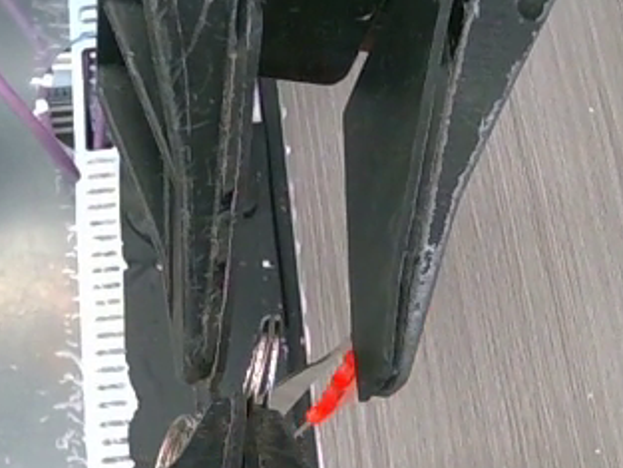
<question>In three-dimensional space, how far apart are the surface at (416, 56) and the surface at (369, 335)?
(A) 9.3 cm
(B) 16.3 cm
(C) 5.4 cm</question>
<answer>C</answer>
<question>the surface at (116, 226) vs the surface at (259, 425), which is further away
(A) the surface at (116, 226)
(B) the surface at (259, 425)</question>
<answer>A</answer>
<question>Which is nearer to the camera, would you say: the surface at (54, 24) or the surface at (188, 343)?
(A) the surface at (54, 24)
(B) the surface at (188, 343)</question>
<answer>B</answer>
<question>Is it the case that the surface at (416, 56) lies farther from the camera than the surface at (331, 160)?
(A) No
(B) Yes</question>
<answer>A</answer>
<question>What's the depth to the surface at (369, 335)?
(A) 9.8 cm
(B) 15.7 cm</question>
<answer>B</answer>
